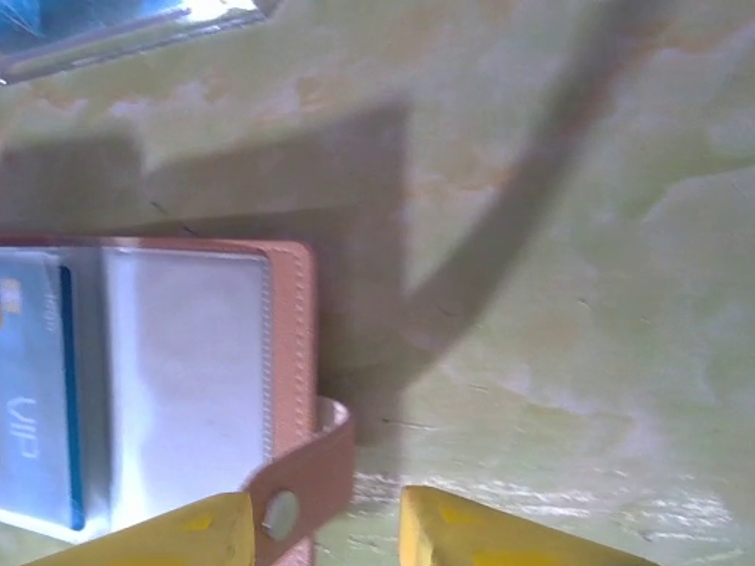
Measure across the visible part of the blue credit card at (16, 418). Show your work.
Physical size ≈ 8.9 cm
Edge pixels: (8, 250), (22, 515)
Size in pixels = sqrt((22 - 8)^2 + (515 - 250)^2) = 265 px
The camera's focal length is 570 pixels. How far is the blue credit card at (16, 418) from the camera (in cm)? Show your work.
Distance = focal length * physical size / size in pixels = 570 * 8.9 / 265 = 19.1 cm
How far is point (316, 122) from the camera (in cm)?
15.3
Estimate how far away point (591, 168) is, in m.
0.130
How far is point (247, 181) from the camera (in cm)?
16.3
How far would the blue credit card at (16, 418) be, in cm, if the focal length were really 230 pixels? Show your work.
Distance = focal length * physical size / size in pixels = 230 * 8.9 / 265 = 7.7 cm
